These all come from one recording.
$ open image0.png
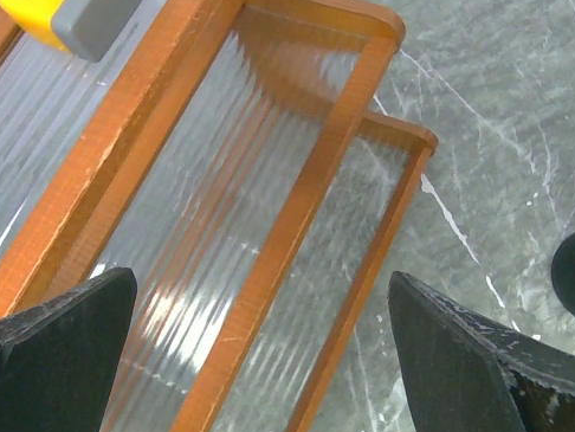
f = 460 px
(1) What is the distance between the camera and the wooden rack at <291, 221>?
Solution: about 0.290 metres
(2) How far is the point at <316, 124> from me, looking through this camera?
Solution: about 0.323 metres
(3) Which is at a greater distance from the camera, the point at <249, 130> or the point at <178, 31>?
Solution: the point at <249, 130>
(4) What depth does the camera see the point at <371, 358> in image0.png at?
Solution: about 0.405 metres
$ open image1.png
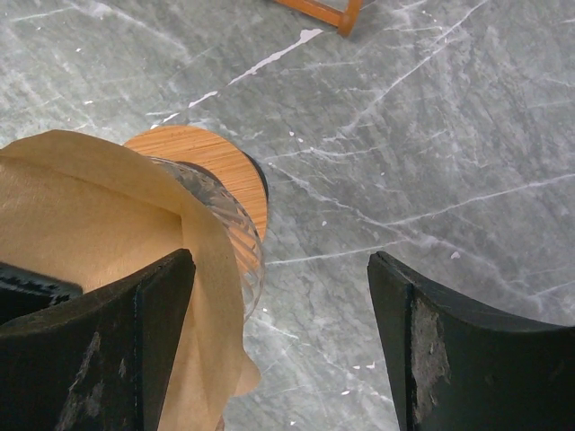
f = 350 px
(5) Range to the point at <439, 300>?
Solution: about 0.088 metres
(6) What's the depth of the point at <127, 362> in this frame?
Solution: about 0.090 metres
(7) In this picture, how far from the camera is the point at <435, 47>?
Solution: about 0.334 metres
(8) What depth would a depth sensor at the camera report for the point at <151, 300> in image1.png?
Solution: about 0.105 metres
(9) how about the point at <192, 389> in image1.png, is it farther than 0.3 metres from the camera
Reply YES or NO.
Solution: NO
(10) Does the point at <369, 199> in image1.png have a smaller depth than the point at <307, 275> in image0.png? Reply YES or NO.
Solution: YES
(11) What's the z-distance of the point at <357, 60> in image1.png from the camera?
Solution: about 0.333 metres
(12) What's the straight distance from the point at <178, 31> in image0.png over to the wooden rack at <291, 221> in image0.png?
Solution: about 0.141 metres
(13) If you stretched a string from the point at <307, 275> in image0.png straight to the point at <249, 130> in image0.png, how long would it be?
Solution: about 0.167 metres
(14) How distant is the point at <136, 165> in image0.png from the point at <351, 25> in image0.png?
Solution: about 0.180 metres
